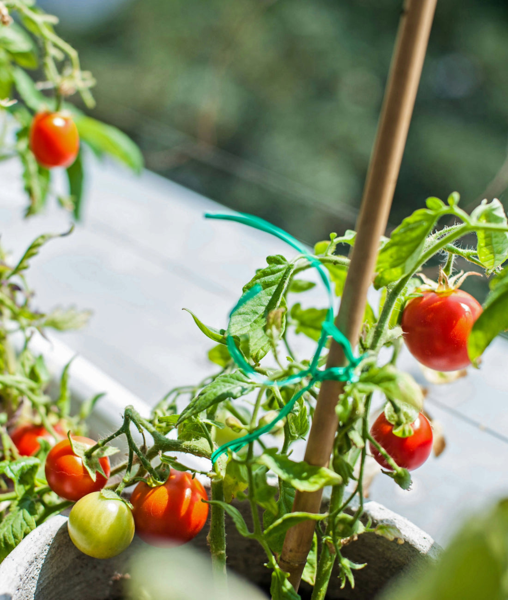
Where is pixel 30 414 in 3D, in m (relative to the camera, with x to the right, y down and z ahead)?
(-0.20, 0.10, 0.47)

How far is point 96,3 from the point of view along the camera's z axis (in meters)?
4.85

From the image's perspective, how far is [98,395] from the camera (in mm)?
428

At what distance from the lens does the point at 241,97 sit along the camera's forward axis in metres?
4.30

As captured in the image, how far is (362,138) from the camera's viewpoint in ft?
12.9

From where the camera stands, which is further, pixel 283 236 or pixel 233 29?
pixel 233 29

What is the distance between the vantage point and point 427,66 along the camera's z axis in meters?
3.89

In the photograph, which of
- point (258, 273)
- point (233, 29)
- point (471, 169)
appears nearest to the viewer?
point (258, 273)

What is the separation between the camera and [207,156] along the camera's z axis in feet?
4.98

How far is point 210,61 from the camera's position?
4320 millimetres

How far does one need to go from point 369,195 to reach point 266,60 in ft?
15.0

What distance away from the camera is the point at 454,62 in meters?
3.91

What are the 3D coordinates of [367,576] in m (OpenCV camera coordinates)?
(0.07, 0.17, 0.34)

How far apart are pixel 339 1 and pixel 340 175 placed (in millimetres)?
1581

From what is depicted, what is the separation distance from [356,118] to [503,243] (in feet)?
13.3

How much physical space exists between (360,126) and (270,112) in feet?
2.40

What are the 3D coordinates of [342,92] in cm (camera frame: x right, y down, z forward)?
(68, -161, 416)

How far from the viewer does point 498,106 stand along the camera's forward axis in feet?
12.3

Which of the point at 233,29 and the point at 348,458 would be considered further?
the point at 233,29

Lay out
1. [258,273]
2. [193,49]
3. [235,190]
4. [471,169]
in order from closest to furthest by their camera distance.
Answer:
[258,273], [235,190], [471,169], [193,49]

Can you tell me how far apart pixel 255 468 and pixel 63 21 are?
17.9 ft

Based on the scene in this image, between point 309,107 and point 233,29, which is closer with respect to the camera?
point 233,29

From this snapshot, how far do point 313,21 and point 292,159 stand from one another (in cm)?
128
